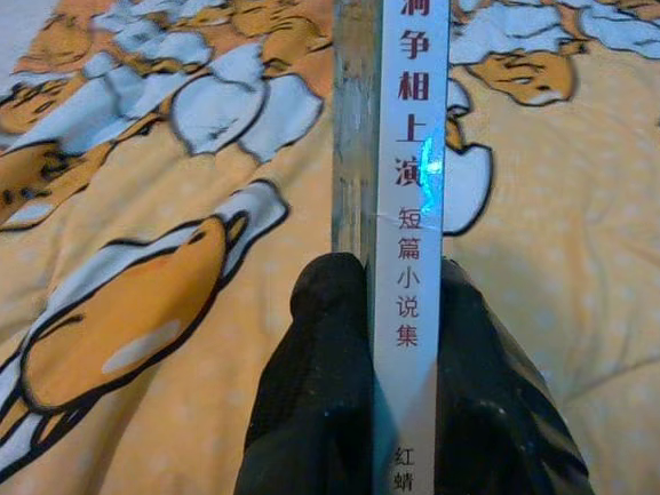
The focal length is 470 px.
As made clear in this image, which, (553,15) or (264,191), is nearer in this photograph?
(264,191)

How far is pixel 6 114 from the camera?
1.727 ft

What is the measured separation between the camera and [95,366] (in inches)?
10.95

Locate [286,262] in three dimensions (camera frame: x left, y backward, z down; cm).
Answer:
(3.0, -32.9, 1.1)

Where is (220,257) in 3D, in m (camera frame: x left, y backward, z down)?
(0.076, -0.327, 0.008)

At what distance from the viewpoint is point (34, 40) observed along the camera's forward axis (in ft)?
2.31

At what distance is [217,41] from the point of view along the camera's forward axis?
0.62 meters

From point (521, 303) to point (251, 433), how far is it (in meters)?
0.27

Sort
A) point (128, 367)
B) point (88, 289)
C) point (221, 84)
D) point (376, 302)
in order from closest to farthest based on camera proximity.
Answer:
1. point (376, 302)
2. point (128, 367)
3. point (88, 289)
4. point (221, 84)

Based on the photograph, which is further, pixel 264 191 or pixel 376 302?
pixel 264 191

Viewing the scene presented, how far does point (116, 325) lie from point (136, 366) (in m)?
0.03

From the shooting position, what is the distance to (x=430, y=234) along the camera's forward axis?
6.8cm

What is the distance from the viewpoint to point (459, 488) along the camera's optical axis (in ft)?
0.20

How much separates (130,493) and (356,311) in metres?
0.24

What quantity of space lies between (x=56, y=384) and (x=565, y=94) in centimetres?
49.0

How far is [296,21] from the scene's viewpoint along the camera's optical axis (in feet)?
2.04

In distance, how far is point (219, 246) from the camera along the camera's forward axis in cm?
33.2

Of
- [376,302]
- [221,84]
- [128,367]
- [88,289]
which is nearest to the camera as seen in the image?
[376,302]

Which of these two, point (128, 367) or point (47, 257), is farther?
point (47, 257)

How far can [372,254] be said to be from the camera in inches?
2.73

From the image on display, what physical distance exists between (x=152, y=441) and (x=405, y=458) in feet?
0.77

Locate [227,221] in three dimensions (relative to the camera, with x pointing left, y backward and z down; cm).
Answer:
(7.6, -34.8, -1.9)

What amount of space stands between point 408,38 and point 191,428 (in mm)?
254
